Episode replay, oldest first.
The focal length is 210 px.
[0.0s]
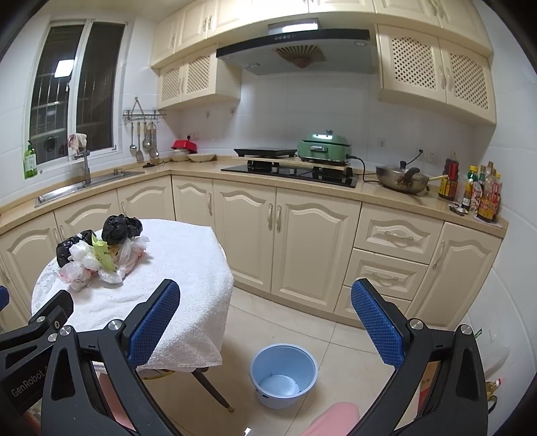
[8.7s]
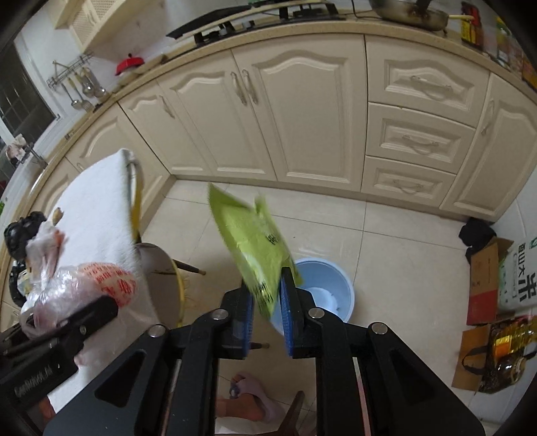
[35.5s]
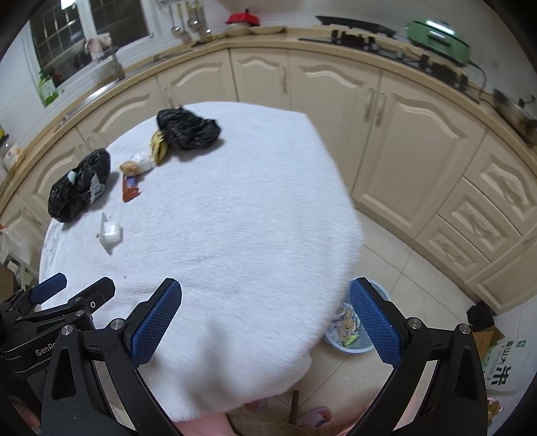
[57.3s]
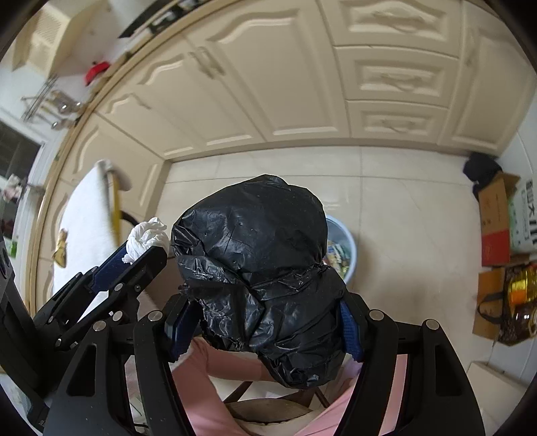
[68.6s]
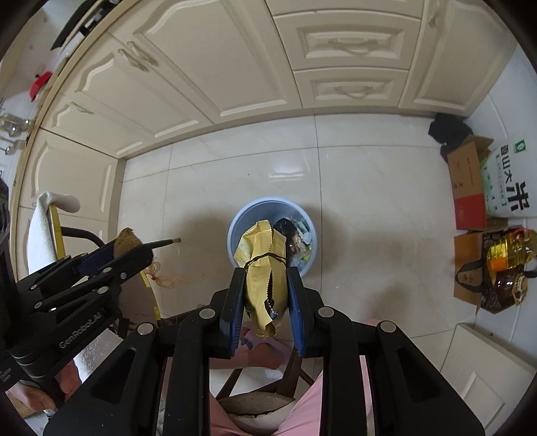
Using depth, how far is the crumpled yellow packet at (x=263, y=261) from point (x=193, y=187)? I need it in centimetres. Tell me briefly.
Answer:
Roughly 92.8 centimetres.
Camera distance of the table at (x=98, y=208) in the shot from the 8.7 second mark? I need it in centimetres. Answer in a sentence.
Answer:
I'd estimate 23.2 centimetres.
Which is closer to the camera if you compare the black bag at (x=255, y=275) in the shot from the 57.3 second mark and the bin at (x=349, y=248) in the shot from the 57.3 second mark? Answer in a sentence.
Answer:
The black bag is the nearer one.
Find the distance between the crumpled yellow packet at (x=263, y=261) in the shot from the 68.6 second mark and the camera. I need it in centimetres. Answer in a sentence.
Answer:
The camera is 11.0 centimetres from the crumpled yellow packet at (x=263, y=261) in the shot from the 68.6 second mark.
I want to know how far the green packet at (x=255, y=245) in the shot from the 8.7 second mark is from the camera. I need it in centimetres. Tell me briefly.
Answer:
Depth: 11.0 centimetres.
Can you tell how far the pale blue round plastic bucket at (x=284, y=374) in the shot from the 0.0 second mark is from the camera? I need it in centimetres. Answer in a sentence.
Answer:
I'd say 75.4 centimetres.
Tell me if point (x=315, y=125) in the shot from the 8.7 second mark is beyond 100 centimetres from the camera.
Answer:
No
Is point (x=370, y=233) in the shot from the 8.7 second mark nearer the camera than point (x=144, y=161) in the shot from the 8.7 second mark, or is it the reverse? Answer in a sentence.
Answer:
Pretty sure it's point (x=370, y=233) in the shot from the 8.7 second mark.
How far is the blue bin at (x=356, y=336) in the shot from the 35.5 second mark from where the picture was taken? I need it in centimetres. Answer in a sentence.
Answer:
The blue bin at (x=356, y=336) in the shot from the 35.5 second mark sits about 66.8 centimetres away.
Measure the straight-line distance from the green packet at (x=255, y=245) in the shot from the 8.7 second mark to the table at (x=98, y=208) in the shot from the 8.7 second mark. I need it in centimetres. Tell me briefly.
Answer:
Somewhere around 27.0 centimetres.
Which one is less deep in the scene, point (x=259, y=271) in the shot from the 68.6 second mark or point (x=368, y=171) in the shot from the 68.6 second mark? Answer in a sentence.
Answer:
Point (x=259, y=271) in the shot from the 68.6 second mark sits closer.
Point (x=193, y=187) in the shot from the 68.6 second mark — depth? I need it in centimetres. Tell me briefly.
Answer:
Estimated at 95.4 centimetres.
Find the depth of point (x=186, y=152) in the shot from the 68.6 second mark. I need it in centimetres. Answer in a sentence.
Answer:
That's 100.2 centimetres.
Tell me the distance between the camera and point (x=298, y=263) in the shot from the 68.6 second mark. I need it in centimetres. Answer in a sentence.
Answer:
It's 70.2 centimetres away.
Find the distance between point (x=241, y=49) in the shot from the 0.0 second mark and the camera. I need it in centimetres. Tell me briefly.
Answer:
Estimated at 91.8 centimetres.
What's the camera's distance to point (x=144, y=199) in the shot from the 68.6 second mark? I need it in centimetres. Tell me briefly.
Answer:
106.7 centimetres from the camera.
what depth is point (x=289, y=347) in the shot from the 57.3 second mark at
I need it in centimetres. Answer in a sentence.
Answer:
That's 7.7 centimetres.
